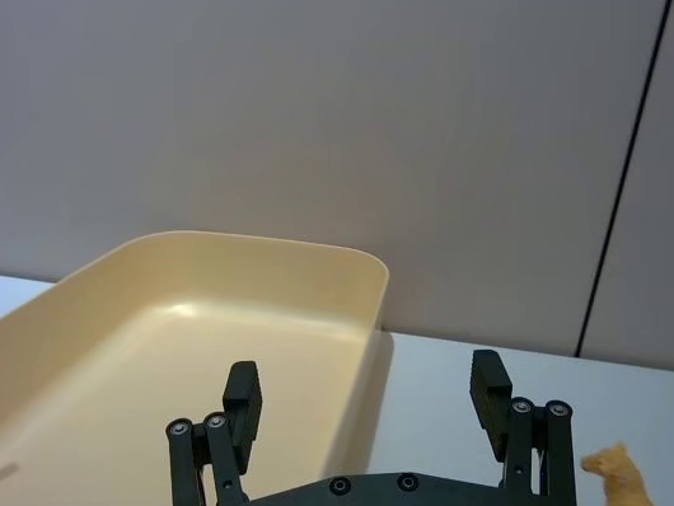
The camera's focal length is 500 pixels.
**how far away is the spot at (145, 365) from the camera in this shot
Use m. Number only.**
0.427

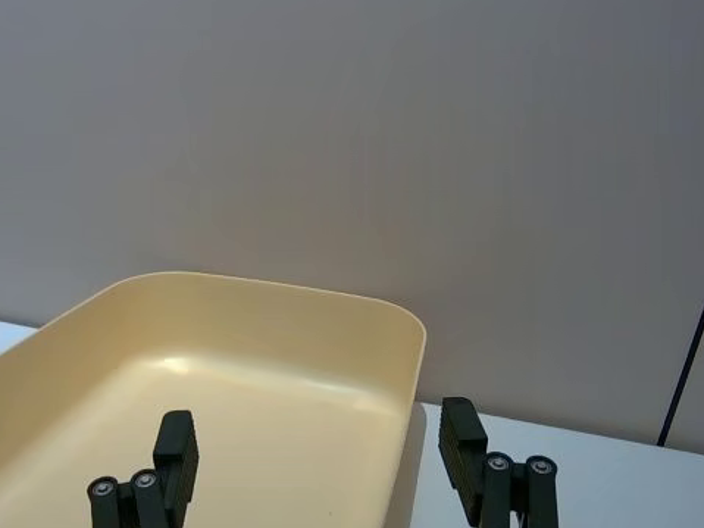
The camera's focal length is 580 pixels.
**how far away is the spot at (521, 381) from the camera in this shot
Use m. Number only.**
0.435

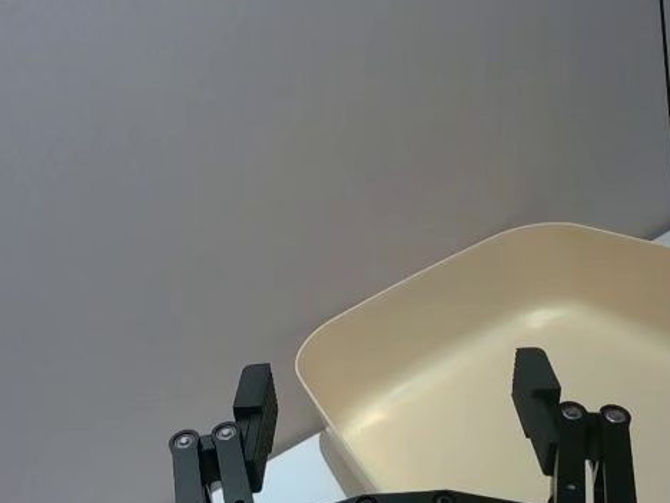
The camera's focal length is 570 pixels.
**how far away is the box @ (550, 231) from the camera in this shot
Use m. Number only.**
0.444

